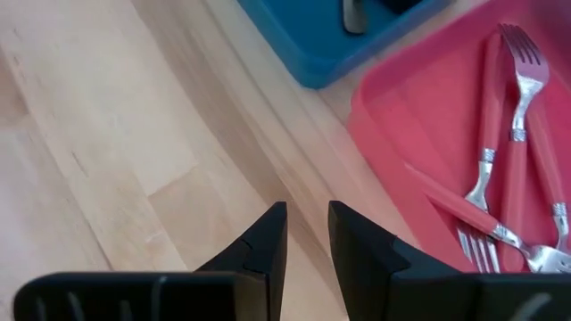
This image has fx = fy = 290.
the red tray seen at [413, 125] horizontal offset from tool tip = 90 millimeters to the right
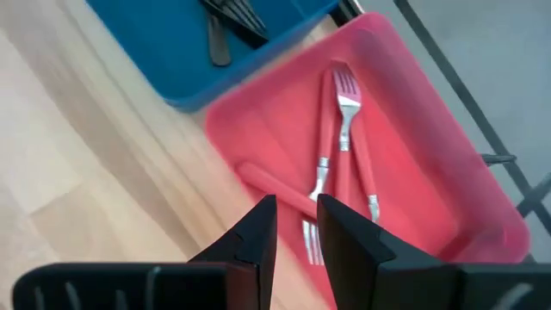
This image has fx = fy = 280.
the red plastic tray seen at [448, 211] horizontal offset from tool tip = 182 millimeters to the right
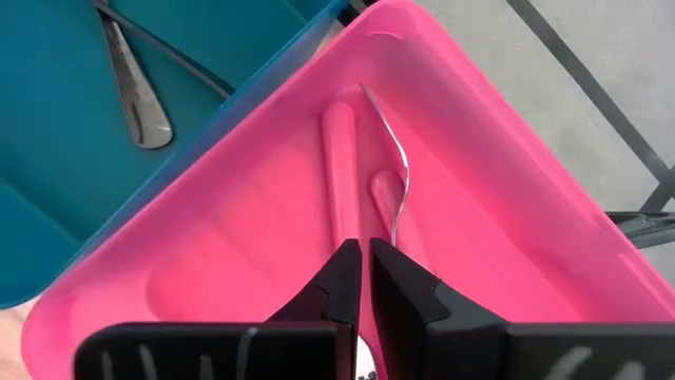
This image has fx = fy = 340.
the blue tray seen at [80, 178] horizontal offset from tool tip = 139 millimeters to the left
